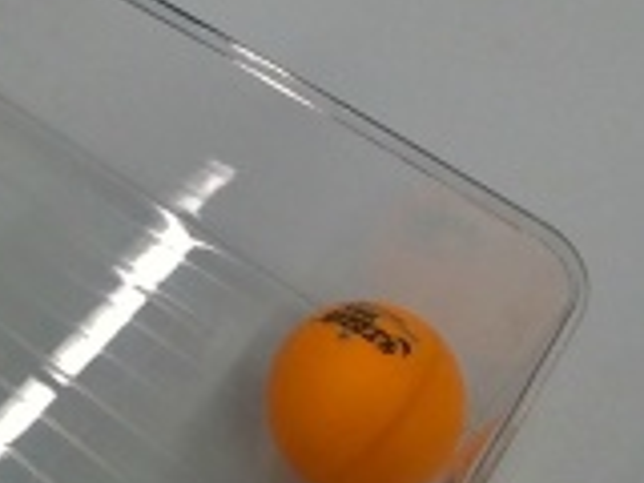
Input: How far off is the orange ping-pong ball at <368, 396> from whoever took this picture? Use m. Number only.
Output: 0.169
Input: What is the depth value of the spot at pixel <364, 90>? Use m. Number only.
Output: 0.261
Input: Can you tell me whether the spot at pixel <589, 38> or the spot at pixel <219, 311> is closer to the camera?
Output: spot at pixel <219, 311>
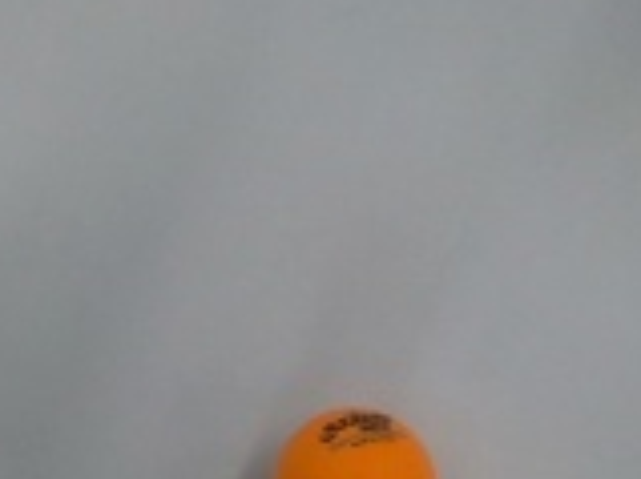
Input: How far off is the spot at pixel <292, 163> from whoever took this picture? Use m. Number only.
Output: 0.293
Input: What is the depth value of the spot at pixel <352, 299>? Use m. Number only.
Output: 0.269
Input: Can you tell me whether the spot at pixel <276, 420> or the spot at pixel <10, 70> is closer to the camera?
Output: spot at pixel <276, 420>
